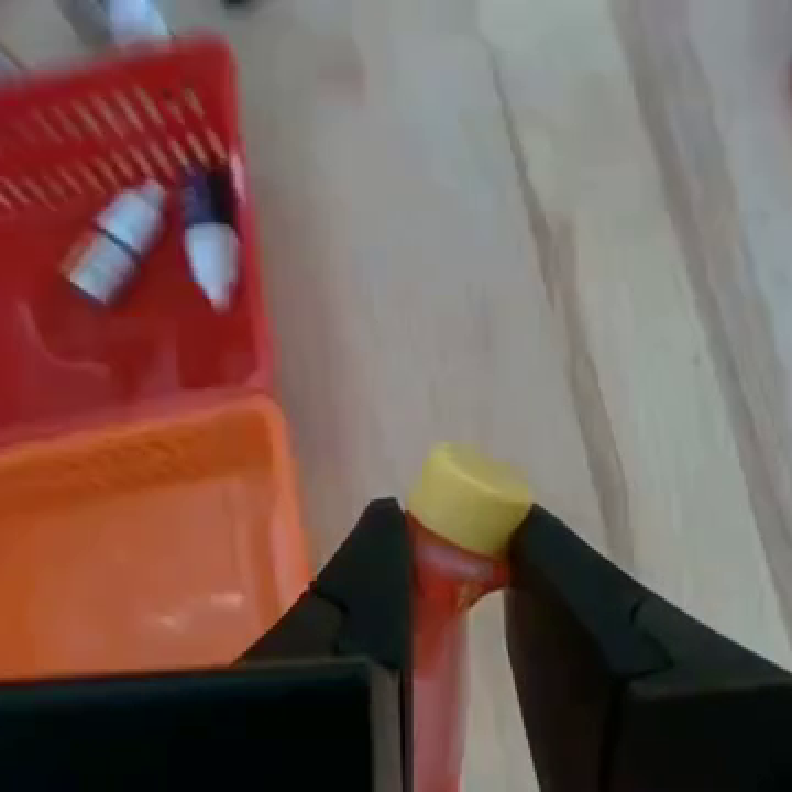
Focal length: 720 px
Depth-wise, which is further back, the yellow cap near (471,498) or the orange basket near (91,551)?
the orange basket

